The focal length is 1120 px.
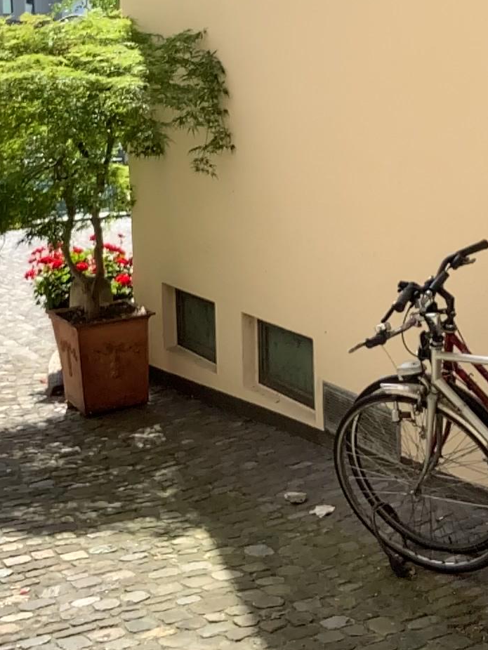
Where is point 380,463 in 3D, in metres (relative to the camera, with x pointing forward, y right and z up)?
(4.70, 0.56, -0.57)

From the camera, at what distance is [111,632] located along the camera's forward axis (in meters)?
3.61

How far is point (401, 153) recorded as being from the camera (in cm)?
458

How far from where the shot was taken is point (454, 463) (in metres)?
4.57

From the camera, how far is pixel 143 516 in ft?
15.3

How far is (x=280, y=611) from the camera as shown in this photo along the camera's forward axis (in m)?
3.68

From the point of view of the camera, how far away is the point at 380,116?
4663mm

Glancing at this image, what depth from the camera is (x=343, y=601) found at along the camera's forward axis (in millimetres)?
3725

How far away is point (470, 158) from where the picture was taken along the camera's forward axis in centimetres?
424

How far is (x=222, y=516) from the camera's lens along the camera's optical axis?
15.2 feet
